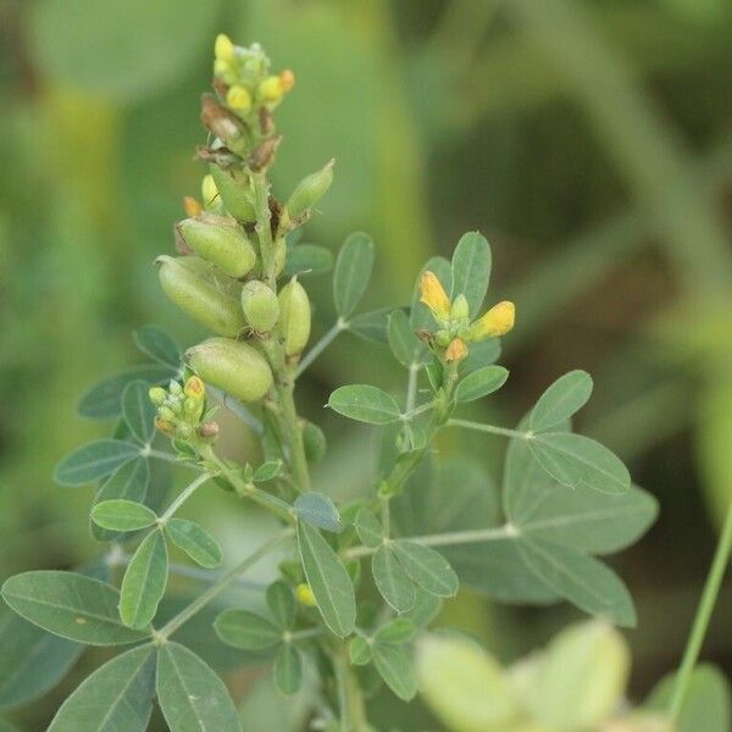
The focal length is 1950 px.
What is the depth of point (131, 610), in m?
0.283
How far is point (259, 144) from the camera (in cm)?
26.3
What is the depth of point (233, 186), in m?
0.268
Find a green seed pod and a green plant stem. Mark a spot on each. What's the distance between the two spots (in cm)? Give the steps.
Green seed pod: pixel (200, 298), depth ≈ 27.3 cm
Green plant stem: pixel (221, 584), depth ≈ 29.7 cm
Difference in the image plane ≈ 4.3 cm
Depth difference = 29.7 - 27.3 = 2.4 cm
Total distance = √(difference in the image plane² + depth difference²) = √(4.3² + 2.4²) = 4.9 cm
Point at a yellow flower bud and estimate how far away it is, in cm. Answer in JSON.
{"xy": [434, 295], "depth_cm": 27.1}
